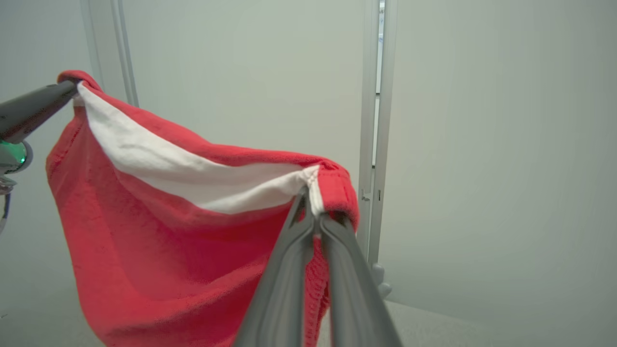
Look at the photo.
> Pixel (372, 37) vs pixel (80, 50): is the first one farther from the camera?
nope
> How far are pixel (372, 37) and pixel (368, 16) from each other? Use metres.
0.055 m
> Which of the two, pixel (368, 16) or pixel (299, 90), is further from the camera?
pixel (299, 90)
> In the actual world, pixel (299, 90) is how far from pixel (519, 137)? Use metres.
0.596 m
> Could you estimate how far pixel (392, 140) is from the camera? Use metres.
0.680 m
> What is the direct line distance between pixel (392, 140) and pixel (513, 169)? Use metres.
0.302 m
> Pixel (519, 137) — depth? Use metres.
0.561 m
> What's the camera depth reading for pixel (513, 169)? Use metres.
0.581 m
